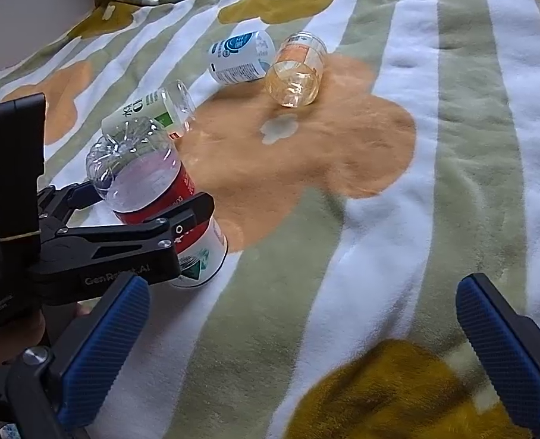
Question: Say which is more distant from the camera: pixel column 343, row 50 or pixel column 279, row 62. Answer in a sentence.
Answer: Comparing pixel column 279, row 62 and pixel column 343, row 50, the more distant object is pixel column 343, row 50.

Question: Say how much deeper pixel column 109, row 69 sits than pixel column 436, row 273. Answer in a sentence.
Answer: Relative to the camera, pixel column 109, row 69 is deeper than pixel column 436, row 273 by 429mm.

Question: What's the depth to pixel column 424, row 133? Answer in a sentence.
Answer: The camera is separated from pixel column 424, row 133 by 292mm.

Question: Depth estimate for pixel column 361, row 100, please. Answer in a sentence.
Answer: The z-distance from the camera to pixel column 361, row 100 is 343mm.

Question: What's the range from the camera to pixel column 168, row 205? Answer in a sentence.
Answer: Along the camera's viewing axis, pixel column 168, row 205 is 232mm out.

Question: How far is pixel column 424, row 133 from pixel column 343, row 50? Tell me briefly.
Answer: Straight-line distance, pixel column 424, row 133 to pixel column 343, row 50: 204mm.

